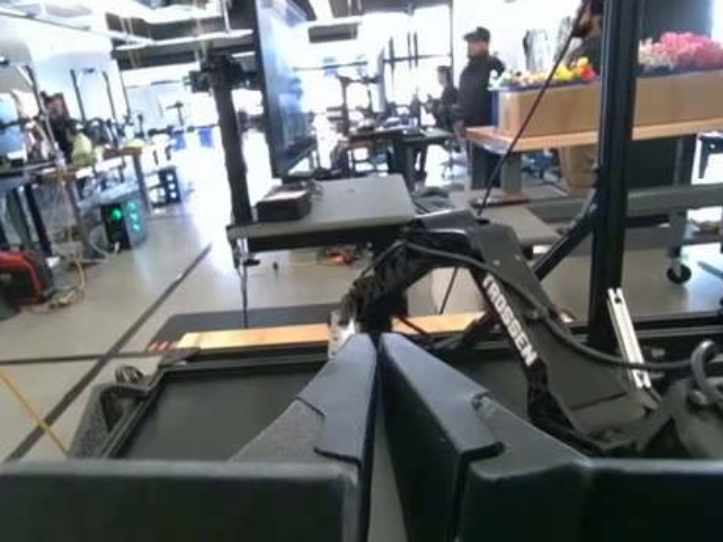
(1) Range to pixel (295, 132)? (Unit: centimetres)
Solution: From the viewpoint of this photo, pixel (295, 132) is 132.0 centimetres away.
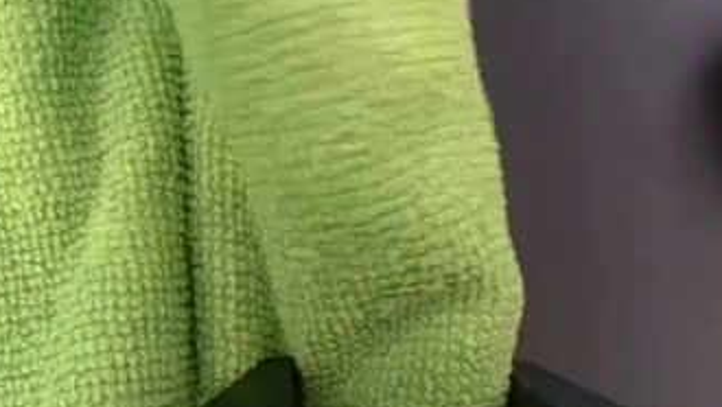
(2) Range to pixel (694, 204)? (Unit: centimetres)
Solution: From the viewpoint of this photo, pixel (694, 204) is 13.6 centimetres away.
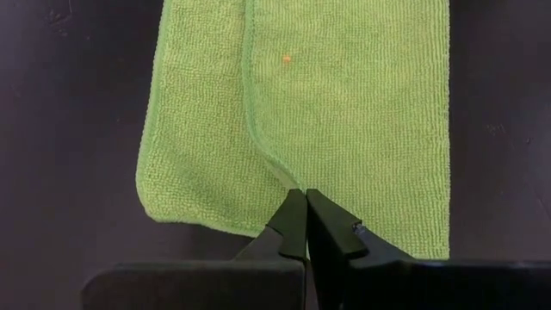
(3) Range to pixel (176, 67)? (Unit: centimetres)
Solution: From the viewpoint of this photo, pixel (176, 67) is 15.5 centimetres away.
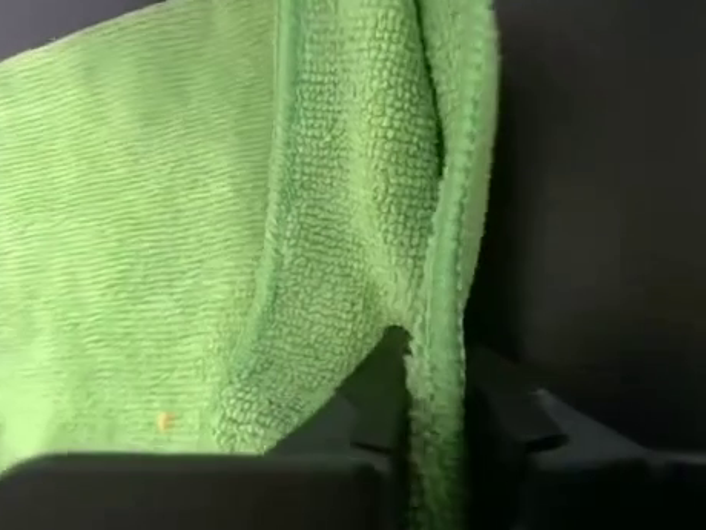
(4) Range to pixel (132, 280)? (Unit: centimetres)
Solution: From the viewpoint of this photo, pixel (132, 280) is 14.4 centimetres away.
